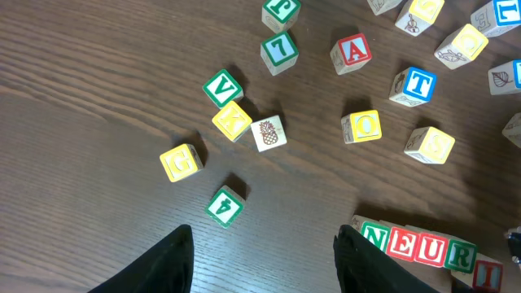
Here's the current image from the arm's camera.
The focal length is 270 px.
Given the gripper's current pointing direction, how far ahead of the fingertips is the pineapple cube? Roughly is fine. Answer in a sentence.
The approach depth from the fingertips to the pineapple cube is about 0.17 m.

